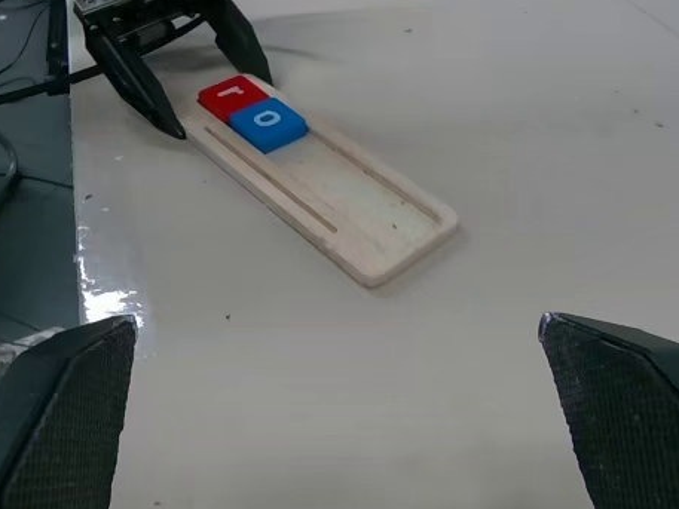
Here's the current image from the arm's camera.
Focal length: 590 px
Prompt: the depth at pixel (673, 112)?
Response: around 343 mm

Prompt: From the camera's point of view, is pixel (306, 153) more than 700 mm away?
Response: no

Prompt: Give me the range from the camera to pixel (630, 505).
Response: around 79 mm

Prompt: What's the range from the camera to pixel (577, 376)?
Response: around 94 mm

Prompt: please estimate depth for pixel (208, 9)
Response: around 364 mm

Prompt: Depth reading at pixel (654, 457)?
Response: around 75 mm

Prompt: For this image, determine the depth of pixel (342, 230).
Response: around 266 mm

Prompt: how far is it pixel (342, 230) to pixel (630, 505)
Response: around 196 mm

